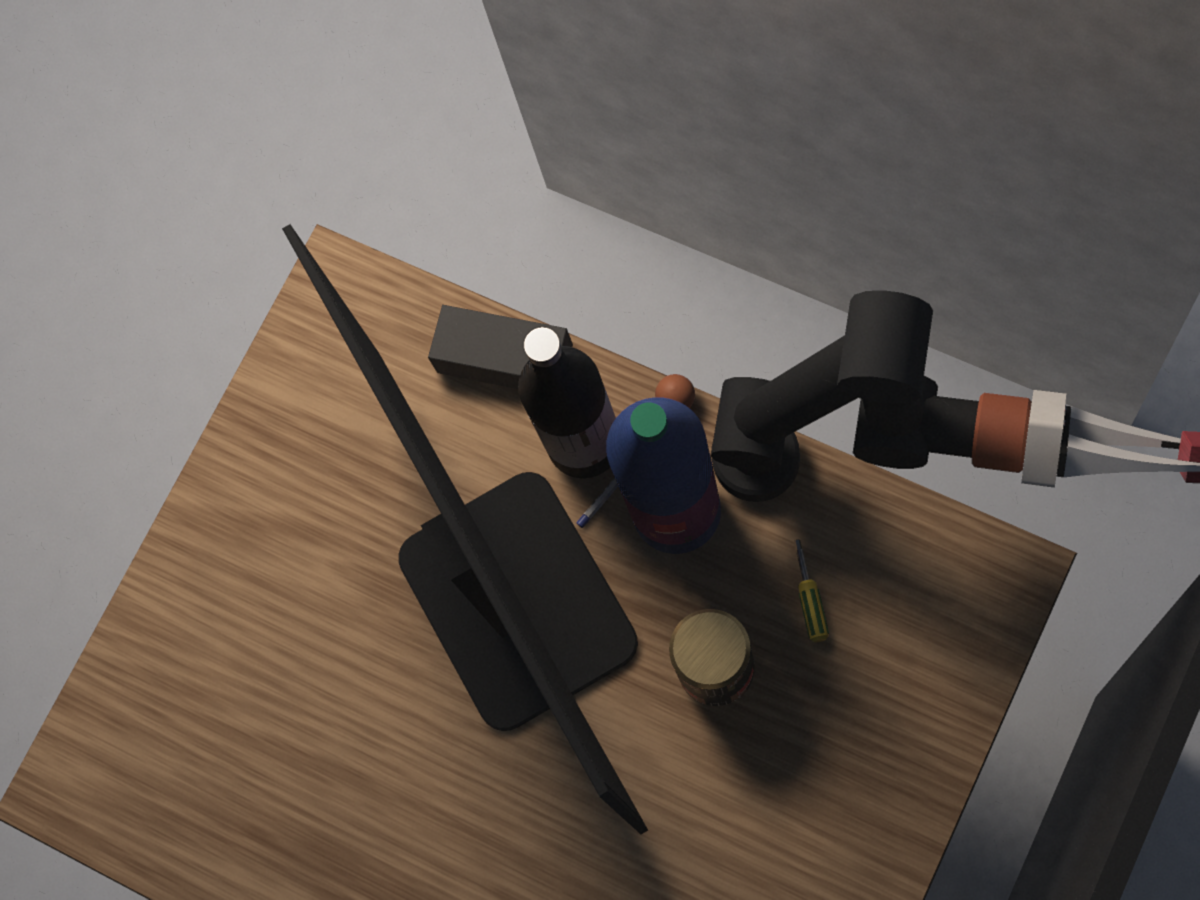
1. Give me the range from the camera to the can at <712, 657>.
1.77 meters
2. depth from camera for the ball at <676, 389>
1.92 meters
3. How far apart, point to point, are the bottle at <566, 404> and the can at <712, 657>?
0.26 meters
4. closest to cam between the bottle at <566, 404> and the point at <582, 226>?
The bottle at <566, 404>
